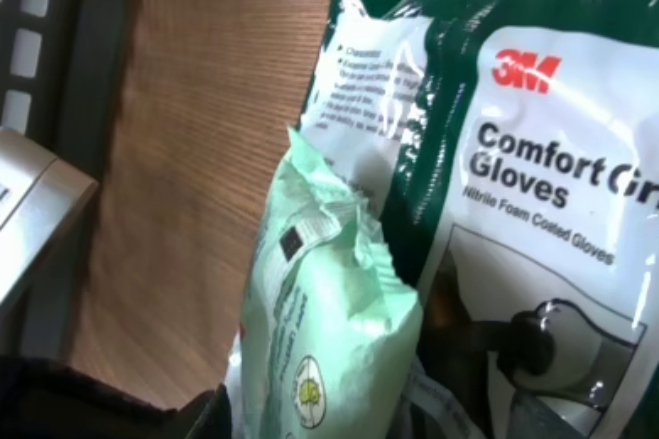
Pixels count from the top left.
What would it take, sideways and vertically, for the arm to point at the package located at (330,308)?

0.7 cm to the left / 1.2 cm up.

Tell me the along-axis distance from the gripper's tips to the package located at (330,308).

1.6 cm.

